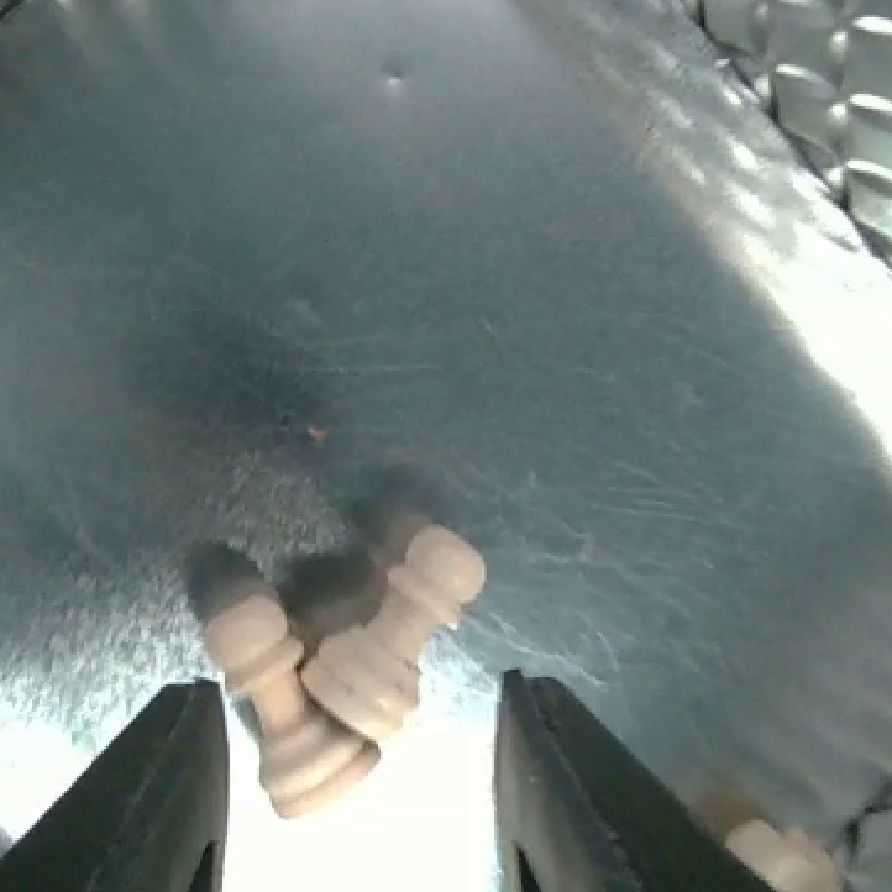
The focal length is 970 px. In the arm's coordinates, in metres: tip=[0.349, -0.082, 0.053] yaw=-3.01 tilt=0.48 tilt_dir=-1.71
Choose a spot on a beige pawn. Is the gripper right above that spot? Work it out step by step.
Beige pawn: at (361, 678)
Where the gripper would land: (331, 653)
Gap right in the image ≈ 0.004 m
Gap up in the image ≈ -0.003 m
Image right, in the arm's axes = (cos(yaw), sin(yaw)) = (cos(-3.01), sin(-3.01)) = (-0.991, -0.131)
Image up, in the arm's axes = (-sin(yaw), cos(yaw)) = (0.131, -0.991)
Move = gap right · image right + gap up · image up = 0.004 · (-0.991, -0.131) + (-0.003) · (0.131, -0.991) = (-0.004, 0.002) m
Target = tip + move = (0.349, -0.082) + (-0.004, 0.002) = (0.345, -0.080) m
Distance to move = √((-0.004)² + 0.002²) = 0.004 m
Lined up (within 0.02 m)? 0.004 < 0.02, so yes
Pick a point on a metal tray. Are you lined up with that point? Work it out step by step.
Metal tray: at (114, 179)
Where the gripper would land: (331, 653)
Gap right in the image ≈ -0.029 m
Gap up in the image ≈ 0.064 m
Image right, in the arm's axes = (cos(yaw), sin(yaw)) = (cos(-3.01), sin(-3.01)) = (-0.991, -0.131)
Image up, in the arm's axes = (-sin(yaw), cos(yaw)) = (0.131, -0.991)
Move = gap right · image right + gap up · image up = -0.029 · (-0.991, -0.131) + 0.064 · (0.131, -0.991) = (0.037, -0.060) m
Target = tip + move = (0.349, -0.082) + (0.037, -0.060) = (0.386, -0.142) m
Distance to move = √(0.037² + (-0.060)²) = 0.070 m
Lined up (within 0.02 m)? 0.070 ≥ 0.02, so no
